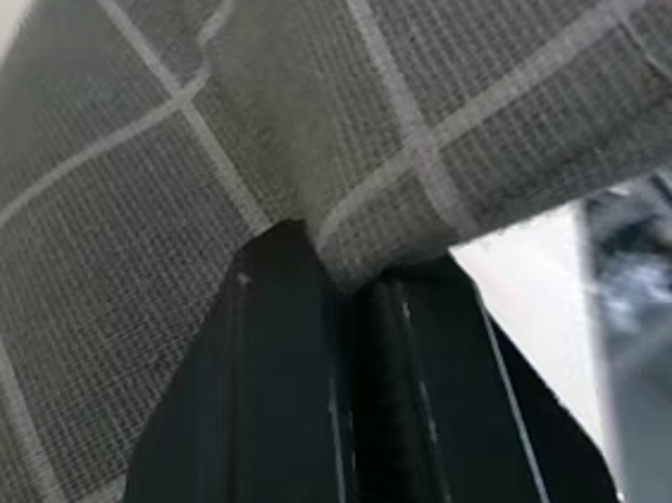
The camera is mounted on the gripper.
1. What depth would a depth sensor at the camera report for the grid cloth seen at [284, 72]?
[A] 9.9 cm
[B] 20.1 cm
[C] 4.9 cm
A
2. Let me know the depth of the point at [234, 39].
[A] 11.1 cm
[B] 38.2 cm
[C] 25.3 cm
[D] 16.7 cm
A
3. Is the distance from the camera to the point at [110, 189] greater than the distance to the point at [489, 89]?
[A] Yes
[B] No
A
